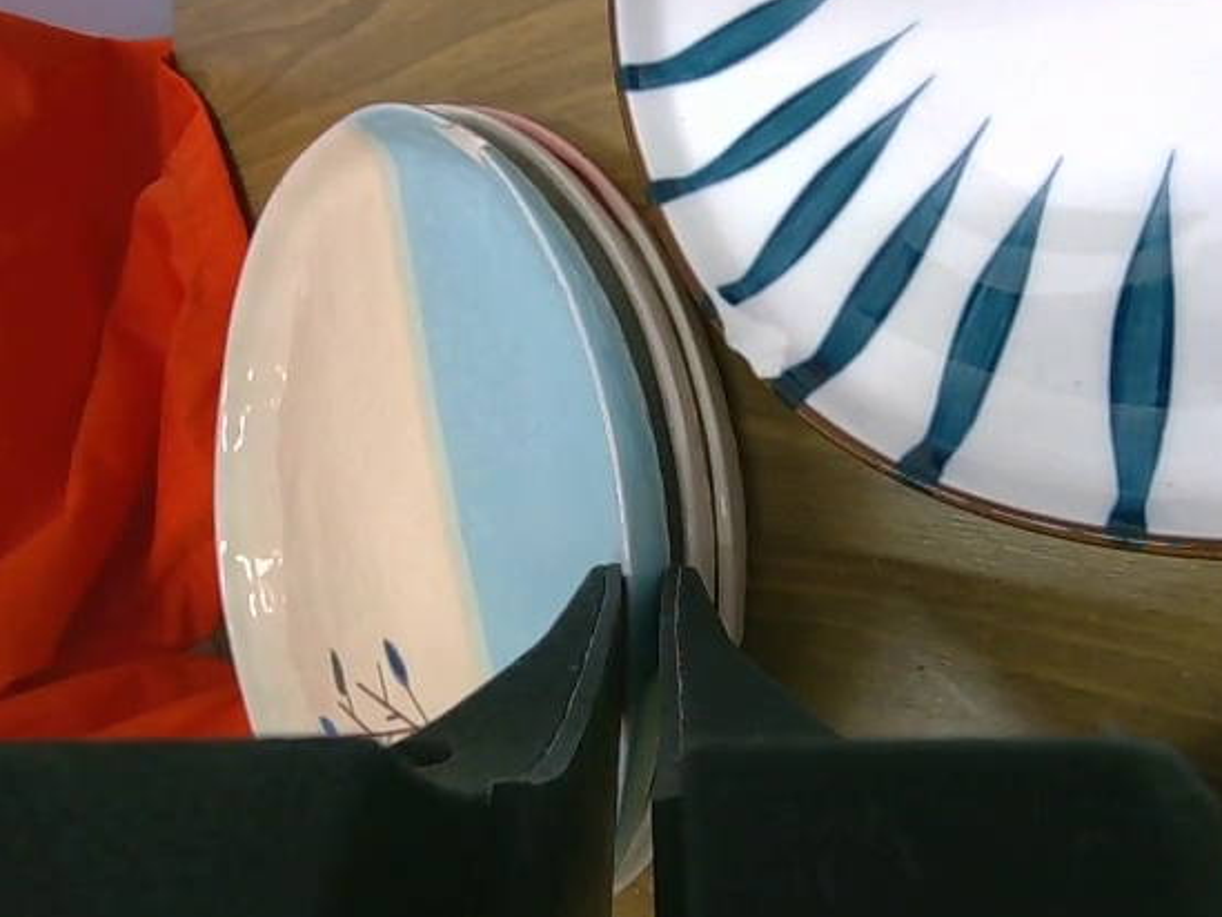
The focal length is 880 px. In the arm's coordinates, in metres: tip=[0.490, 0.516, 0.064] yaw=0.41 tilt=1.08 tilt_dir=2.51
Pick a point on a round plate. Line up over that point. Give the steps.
Round plate: pixel (1027, 208)
Spot straight below the gripper: (742, 575)
Error right in the image ≈ 0.055 m
Error up in the image ≈ 0.059 m
Image right, in the arm's axes = (cos(yaw), sin(yaw)) = (cos(0.41), sin(0.41)) = (0.917, 0.399)
Image up, in the arm's axes = (-sin(yaw), cos(yaw)) = (-0.399, 0.917)
Move = error right × image right + error up × image up = 0.055 × (0.917, 0.399) + 0.059 × (-0.399, 0.917) = (0.027, 0.076) m
New position = tip + move = (0.490, 0.516) + (0.027, 0.076) = (0.517, 0.592) m
Distance to move = √(0.027² + 0.076²) = 0.081 m
Lined up to begin with (within 0.02 m)? 0.081 ≥ 0.02, so no
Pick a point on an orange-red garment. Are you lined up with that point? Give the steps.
Orange-red garment: pixel (103, 223)
Spot straight below the gripper: (742, 575)
Error right in the image ≈ -0.292 m
Error up in the image ≈ 0.120 m
Image right, in the arm's axes = (cos(yaw), sin(yaw)) = (cos(0.41), sin(0.41)) = (0.917, 0.399)
Image up, in the arm's axes = (-sin(yaw), cos(yaw)) = (-0.399, 0.917)
Move = error right × image right + error up × image up = -0.292 × (0.917, 0.399) + 0.120 × (-0.399, 0.917) = (-0.316, -0.006) m
New position = tip + move = (0.490, 0.516) + (-0.316, -0.006) = (0.174, 0.510) m
Distance to move = √((-0.316)² + (-0.006)²) = 0.316 m
Lined up (within 0.02 m)? 0.316 ≥ 0.02, so no
